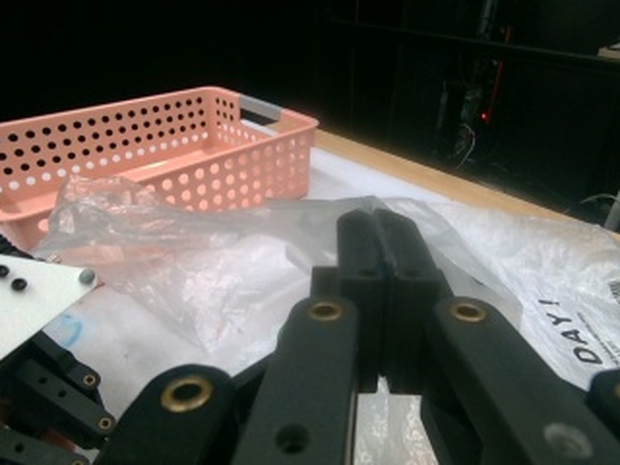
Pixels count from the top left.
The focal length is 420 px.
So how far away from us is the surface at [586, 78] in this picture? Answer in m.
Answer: 1.509m
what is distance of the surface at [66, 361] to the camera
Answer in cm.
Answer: 20.6cm
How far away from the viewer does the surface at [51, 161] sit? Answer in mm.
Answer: 466mm
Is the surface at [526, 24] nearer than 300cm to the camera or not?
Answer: yes
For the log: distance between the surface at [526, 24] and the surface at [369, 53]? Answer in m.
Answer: 0.850m
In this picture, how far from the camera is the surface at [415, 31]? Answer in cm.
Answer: 116.5cm
